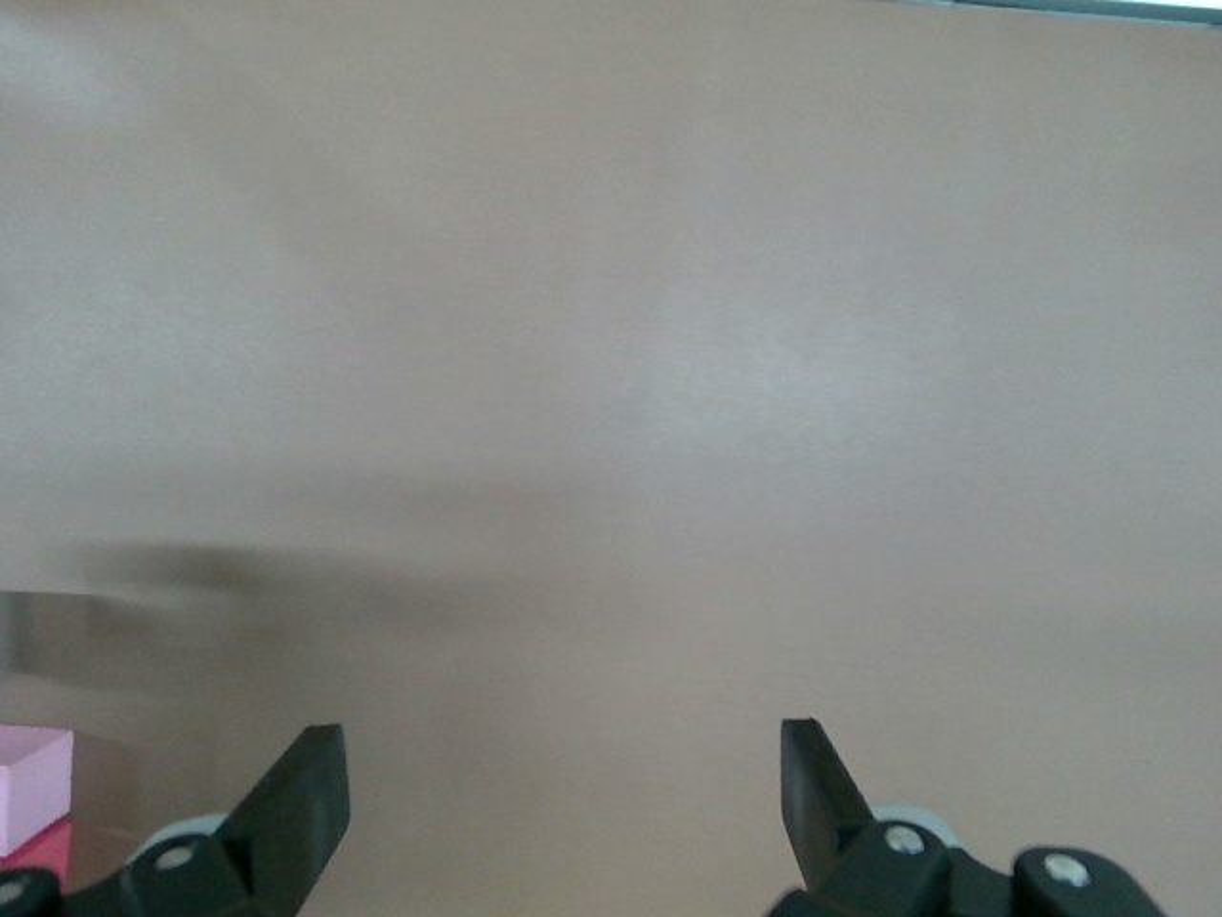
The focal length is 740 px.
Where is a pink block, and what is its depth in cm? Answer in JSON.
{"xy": [35, 755], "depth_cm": 52.5}
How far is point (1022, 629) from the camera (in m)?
0.56
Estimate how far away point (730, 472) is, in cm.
54.8
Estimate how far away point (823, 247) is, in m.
0.54
